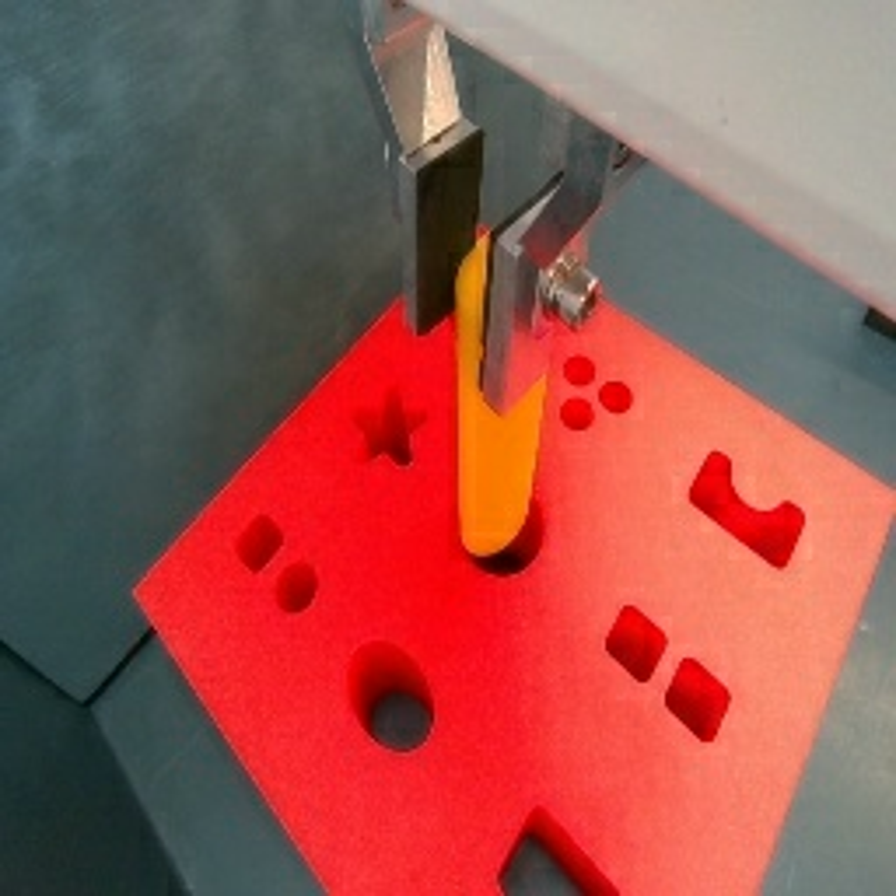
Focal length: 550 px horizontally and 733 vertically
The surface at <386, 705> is 0.0 centimetres above the table.
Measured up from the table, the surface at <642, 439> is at 4.9 centimetres.
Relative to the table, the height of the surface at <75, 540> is 3.9 centimetres.
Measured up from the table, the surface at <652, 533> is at 4.9 centimetres.
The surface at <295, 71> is 10.3 centimetres above the table.
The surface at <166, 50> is 12.9 centimetres above the table.
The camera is 25.3 centimetres above the table.
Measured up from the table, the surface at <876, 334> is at 0.0 centimetres.
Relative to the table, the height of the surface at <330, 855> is 4.8 centimetres.
